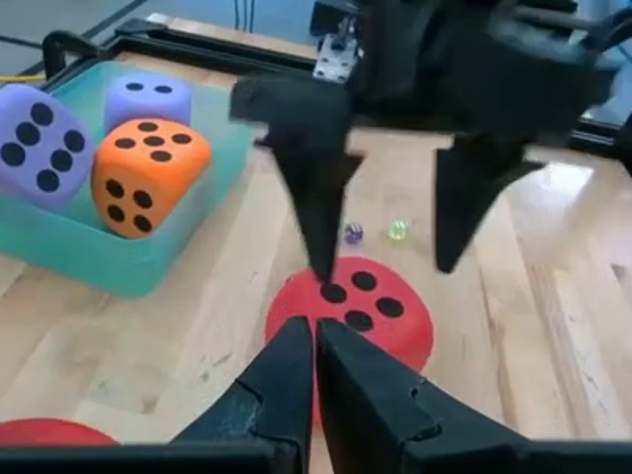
To push the orange die seen at (x=152, y=159) toward the red die seen at (x=367, y=297), should I put my hand on the right or left side of the orange die seen at (x=152, y=159), as seen from the camera?
Answer:
left
Measuring sideways from the teal tray seen at (x=65, y=242), which edge of the frame, left or right, could a ruler reach only in the longest distance?
Answer:
right
If this photo were turned upside down, would the orange die seen at (x=152, y=159) show up to the right or left of the red die seen at (x=367, y=297)?
Answer:
right
